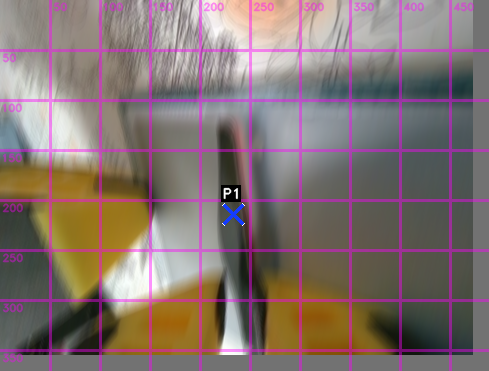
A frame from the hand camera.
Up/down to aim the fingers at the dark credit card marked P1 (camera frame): Up.
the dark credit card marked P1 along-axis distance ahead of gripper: 0.3 inches.
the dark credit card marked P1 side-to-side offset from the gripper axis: 0.1 inches to the left.
